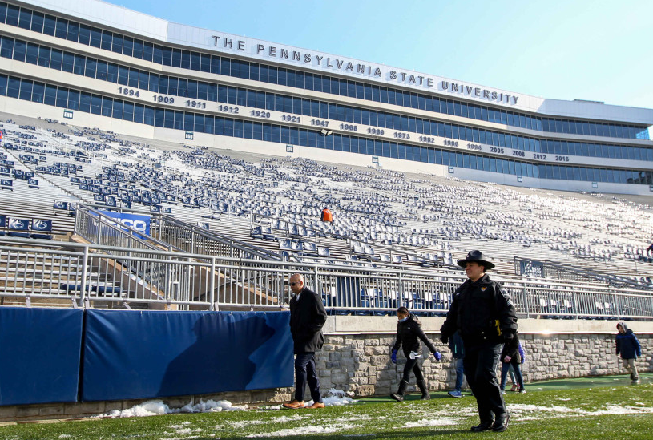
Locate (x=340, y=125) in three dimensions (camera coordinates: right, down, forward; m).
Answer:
(1.25, -9.28, 55.44)

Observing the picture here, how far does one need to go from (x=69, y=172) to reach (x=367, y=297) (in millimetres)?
20725

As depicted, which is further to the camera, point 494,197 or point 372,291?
point 494,197

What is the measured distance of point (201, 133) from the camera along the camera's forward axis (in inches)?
1918

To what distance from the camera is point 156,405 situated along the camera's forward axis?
742 centimetres

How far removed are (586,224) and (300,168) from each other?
21238 millimetres

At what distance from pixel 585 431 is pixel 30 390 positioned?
603 centimetres

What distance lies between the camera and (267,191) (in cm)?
3318

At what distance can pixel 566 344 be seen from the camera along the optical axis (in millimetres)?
13975

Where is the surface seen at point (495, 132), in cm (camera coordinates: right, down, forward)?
(1862, -977, 6490)

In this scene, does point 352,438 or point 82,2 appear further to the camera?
point 82,2

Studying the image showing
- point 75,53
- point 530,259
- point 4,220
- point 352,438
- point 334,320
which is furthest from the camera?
point 75,53

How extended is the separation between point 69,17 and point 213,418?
46.5m

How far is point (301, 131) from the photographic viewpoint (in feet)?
176

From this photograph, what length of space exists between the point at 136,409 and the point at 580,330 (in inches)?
434

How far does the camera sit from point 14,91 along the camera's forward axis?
1602 inches

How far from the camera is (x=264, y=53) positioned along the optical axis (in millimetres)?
53336

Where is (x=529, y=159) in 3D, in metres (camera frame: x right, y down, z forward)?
(22.45, -6.87, 65.71)

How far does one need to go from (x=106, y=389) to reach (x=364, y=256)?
1243 cm

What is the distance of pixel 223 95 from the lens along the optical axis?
1988 inches

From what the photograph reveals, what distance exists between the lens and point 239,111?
50.6 m

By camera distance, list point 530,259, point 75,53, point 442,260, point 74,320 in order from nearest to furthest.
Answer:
point 74,320 → point 442,260 → point 530,259 → point 75,53

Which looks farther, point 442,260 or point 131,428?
point 442,260
